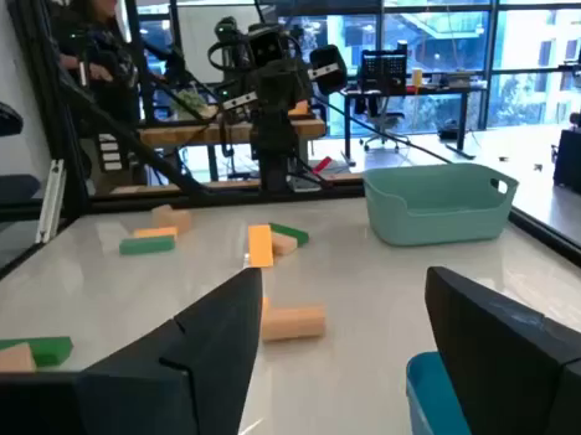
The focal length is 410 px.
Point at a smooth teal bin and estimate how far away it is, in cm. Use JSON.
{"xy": [415, 191], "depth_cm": 64.7}
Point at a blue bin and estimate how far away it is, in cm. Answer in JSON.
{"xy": [443, 426], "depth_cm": 26.6}
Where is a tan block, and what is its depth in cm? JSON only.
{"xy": [13, 360], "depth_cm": 31.7}
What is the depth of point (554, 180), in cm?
342.3
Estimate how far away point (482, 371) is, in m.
0.081
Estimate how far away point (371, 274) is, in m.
0.485
